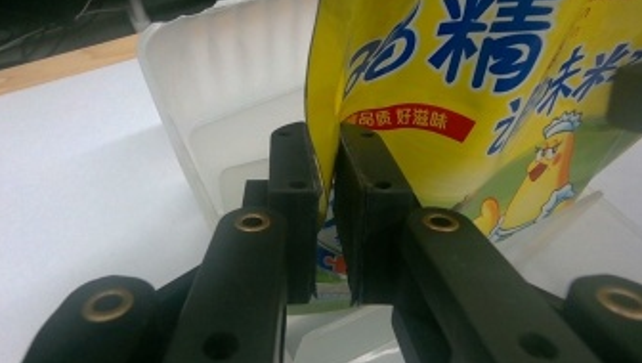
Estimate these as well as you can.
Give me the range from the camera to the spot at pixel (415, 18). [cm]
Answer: Maybe 8.4 centimetres.
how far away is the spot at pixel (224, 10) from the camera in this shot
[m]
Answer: The camera is 0.184 metres from the spot at pixel (224, 10).
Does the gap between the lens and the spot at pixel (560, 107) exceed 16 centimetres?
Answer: no
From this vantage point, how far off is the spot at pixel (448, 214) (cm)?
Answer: Somewhere near 7.7 centimetres.
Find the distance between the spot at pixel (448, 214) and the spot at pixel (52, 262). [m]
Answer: Roughly 0.199 metres.
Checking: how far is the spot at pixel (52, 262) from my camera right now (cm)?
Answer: Looks like 19.6 centimetres.
